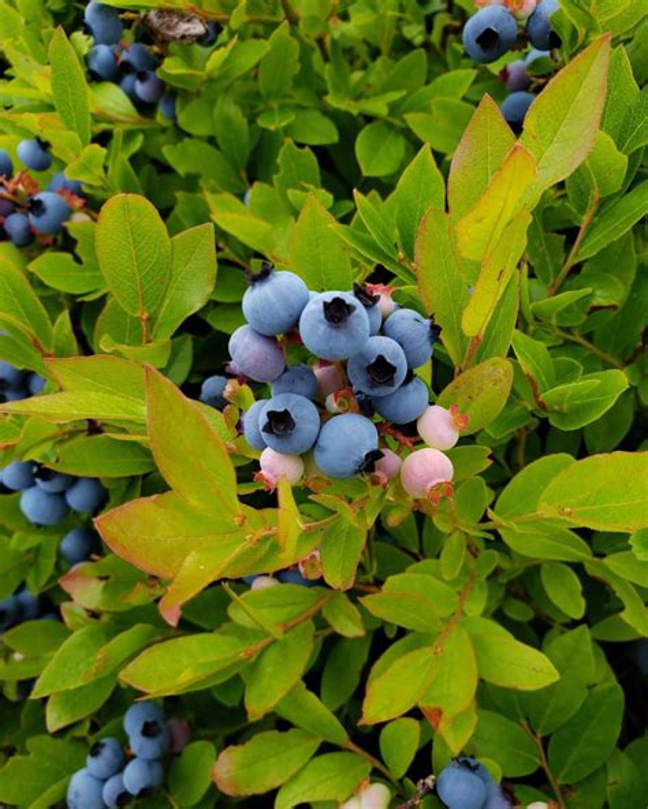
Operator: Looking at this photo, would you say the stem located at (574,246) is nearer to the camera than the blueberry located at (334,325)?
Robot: no
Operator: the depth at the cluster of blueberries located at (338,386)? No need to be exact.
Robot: 19 centimetres
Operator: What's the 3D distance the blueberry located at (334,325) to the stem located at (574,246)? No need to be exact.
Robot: 7 centimetres
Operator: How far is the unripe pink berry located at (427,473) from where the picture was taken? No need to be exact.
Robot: 18 centimetres
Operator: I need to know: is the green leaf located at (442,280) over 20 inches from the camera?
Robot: no
